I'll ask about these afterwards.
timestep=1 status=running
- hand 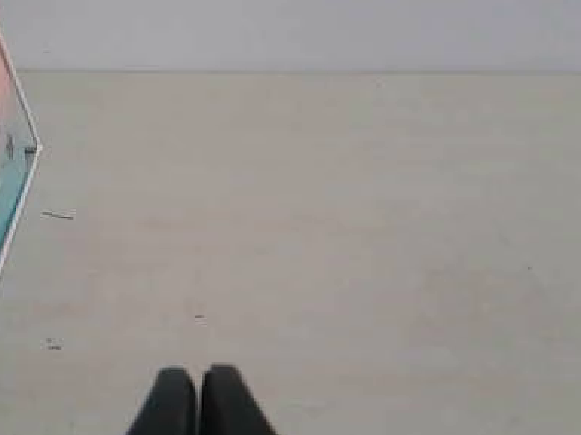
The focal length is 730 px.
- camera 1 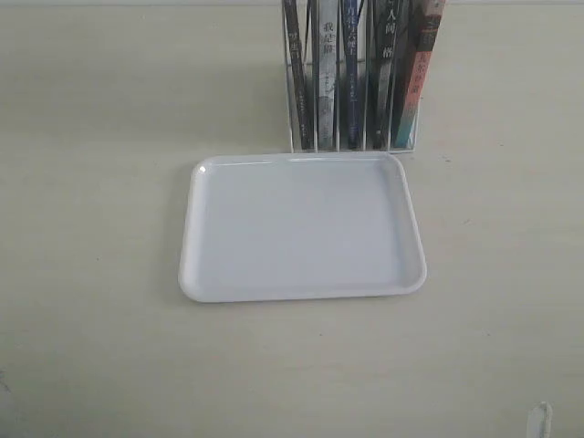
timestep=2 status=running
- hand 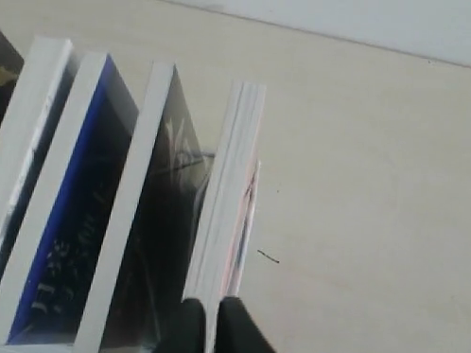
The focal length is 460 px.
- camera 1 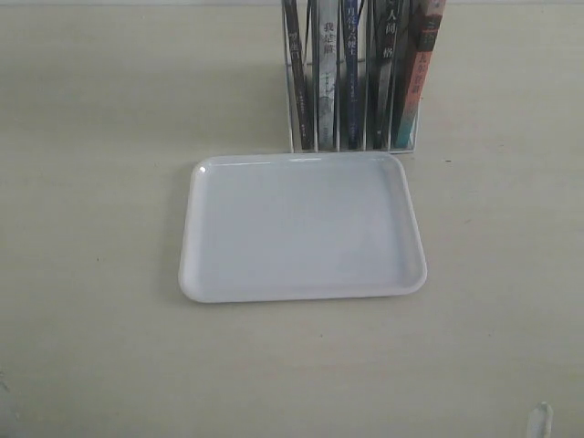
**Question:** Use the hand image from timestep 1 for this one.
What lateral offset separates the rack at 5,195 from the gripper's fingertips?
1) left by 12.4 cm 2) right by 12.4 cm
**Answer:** 1

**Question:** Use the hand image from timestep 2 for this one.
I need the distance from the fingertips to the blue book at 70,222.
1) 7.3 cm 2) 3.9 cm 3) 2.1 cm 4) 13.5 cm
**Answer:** 4

